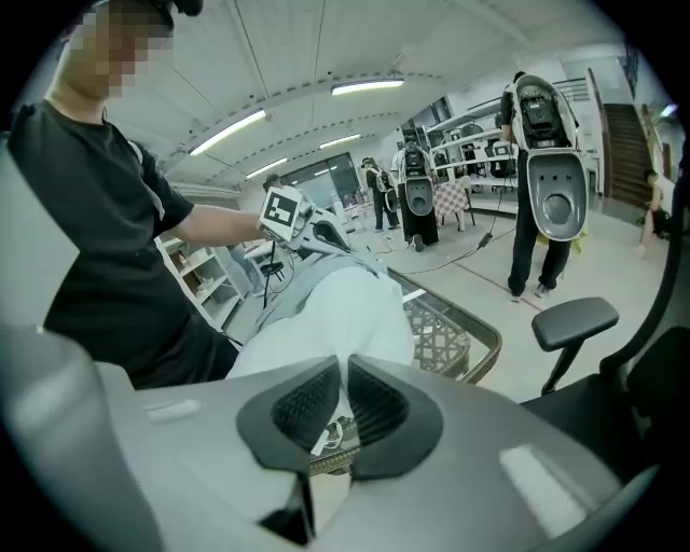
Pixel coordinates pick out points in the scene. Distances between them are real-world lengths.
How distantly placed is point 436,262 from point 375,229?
219.2 centimetres

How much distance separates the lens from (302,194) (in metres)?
0.286

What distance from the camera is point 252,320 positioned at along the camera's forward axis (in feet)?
6.700

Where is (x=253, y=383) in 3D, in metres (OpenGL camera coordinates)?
(-0.042, -0.049, -0.062)

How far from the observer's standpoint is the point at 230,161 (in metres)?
2.901

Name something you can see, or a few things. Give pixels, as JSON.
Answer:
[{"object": "pillow", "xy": [334, 313]}, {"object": "small printed tag", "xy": [320, 444]}]

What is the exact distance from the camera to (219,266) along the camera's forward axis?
7.830ft

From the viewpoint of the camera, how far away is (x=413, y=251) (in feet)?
7.225

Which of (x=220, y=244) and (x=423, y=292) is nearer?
(x=220, y=244)

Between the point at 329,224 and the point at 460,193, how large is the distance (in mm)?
2541

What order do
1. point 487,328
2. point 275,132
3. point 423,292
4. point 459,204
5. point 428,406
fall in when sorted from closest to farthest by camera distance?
point 428,406, point 487,328, point 423,292, point 459,204, point 275,132

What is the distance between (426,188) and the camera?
164.7cm

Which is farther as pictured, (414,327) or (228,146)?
(228,146)

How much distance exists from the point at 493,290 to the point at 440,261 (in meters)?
0.737

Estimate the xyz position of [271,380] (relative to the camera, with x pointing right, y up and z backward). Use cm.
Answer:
(-3.6, -5.0, -6.8)

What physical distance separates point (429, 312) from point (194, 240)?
0.625 meters

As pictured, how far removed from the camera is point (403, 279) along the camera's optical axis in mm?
572

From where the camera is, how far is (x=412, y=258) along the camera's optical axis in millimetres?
2063
